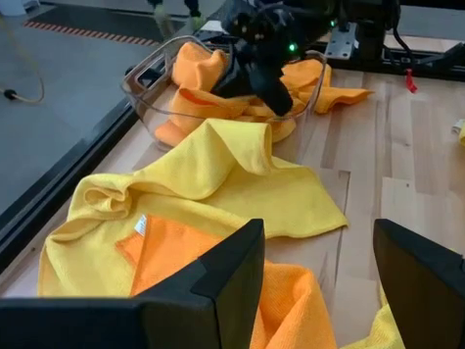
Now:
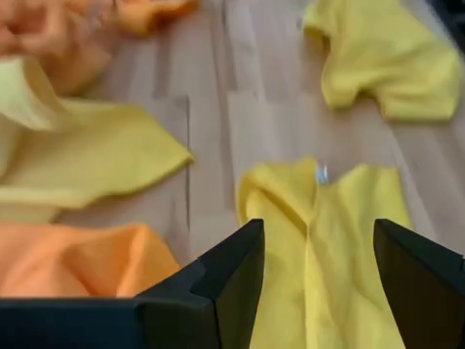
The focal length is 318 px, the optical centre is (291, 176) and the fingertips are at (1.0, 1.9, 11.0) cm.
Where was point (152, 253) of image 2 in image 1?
[313, 296]
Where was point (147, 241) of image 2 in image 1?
[310, 285]
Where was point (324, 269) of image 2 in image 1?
out of view
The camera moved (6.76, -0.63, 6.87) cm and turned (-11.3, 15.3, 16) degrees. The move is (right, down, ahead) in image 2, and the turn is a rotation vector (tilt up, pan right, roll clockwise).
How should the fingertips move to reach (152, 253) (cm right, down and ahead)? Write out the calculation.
In image 1: (313, 296)
Lens distortion: small
With the camera's turn undone = (313, 296) rotated by (11.3, -15.3, -16) degrees = (252, 231)
Parallax in x = 252 - 152 = 100 px
Pixels from centre = 252 - 291 = -39 px
Depth = (focal length * move right - pixels from centre * move ahead) / parallax = (318 * 6.76 - (-39) * 6.87) / 100 = (2149.68 - (-267.93)) / 100 = 2417.61 / 100 = 24.2 cm
Right of the camera = (x - centre x) * depth / focal length = (152 - 291) * 24.2 / 318 = -10.6 cm
Down from the camera = (y - centre y) * depth / focal length = (253 - 176) * 24.2 / 318 = 5.9 cm
From the fingertips = (right, down, depth) - fingertips = (-10.6, 5.9, 24.2) - (1.0, 1.9, 11.0) = (-11.6, 4.0, 13.2) cm
Between the fingers? no
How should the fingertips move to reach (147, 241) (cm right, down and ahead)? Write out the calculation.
In image 1: (310, 285)
Lens distortion: small
With the camera's turn undone = (310, 285) rotated by (11.3, -15.3, -16) degrees = (246, 222)
Parallax in x = 246 - 147 = 99 px
Pixels from centre = 246 - 291 = -45 px
Depth = (focal length * move right - pixels from centre * move ahead) / parallax = (318 * 6.76 - (-45) * 6.87) / 99 = (2149.68 - (-309.15)) / 99 = 2458.83 / 99 = 24.8 cm
Right of the camera = (x - centre x) * depth / focal length = (147 - 291) * 24.8 / 318 = -11.2 cm
Down from the camera = (y - centre y) * depth / focal length = (241 - 176) * 24.8 / 318 = 5.1 cm
From the fingertips = (right, down, depth) - fingertips = (-11.2, 5.1, 24.8) - (1.0, 1.9, 11.0) = (-12.2, 3.2, 13.8) cm
Between the fingers? no
